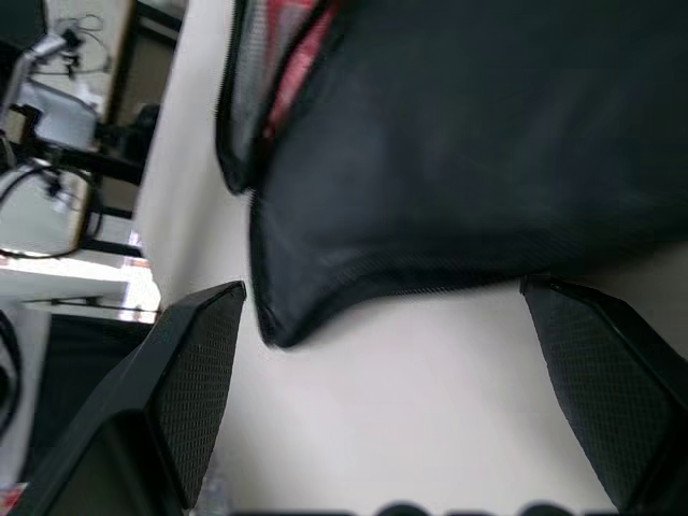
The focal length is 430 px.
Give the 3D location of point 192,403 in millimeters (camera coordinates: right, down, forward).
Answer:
(-24, 24, 70)

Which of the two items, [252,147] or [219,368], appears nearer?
[219,368]

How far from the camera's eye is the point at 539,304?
95 millimetres

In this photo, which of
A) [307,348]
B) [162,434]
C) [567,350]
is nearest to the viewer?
[162,434]

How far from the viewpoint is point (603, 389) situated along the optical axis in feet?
0.234

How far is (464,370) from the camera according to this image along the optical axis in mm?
112

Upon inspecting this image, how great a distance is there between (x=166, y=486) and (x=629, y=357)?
7.4 cm

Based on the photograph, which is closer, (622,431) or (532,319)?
(622,431)

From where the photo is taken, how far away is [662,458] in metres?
0.060

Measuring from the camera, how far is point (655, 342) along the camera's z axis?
67 millimetres

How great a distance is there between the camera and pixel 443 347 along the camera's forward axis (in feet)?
0.385

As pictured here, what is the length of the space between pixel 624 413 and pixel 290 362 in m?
0.136

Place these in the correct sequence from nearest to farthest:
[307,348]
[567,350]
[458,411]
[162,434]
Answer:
[162,434] < [567,350] < [458,411] < [307,348]

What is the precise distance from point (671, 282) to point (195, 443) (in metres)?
0.097

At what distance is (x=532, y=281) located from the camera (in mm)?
98

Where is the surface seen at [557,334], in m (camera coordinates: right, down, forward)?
(0.044, 0.015, 0.085)

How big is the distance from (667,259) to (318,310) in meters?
0.115

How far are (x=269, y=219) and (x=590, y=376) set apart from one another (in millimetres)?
175

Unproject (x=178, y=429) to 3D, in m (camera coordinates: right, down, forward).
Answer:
(-0.024, 0.026, 0.064)

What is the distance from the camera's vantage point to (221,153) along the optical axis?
9.86 inches

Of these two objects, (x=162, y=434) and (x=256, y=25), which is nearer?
(x=162, y=434)

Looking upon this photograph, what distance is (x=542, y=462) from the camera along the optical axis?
9.1 cm
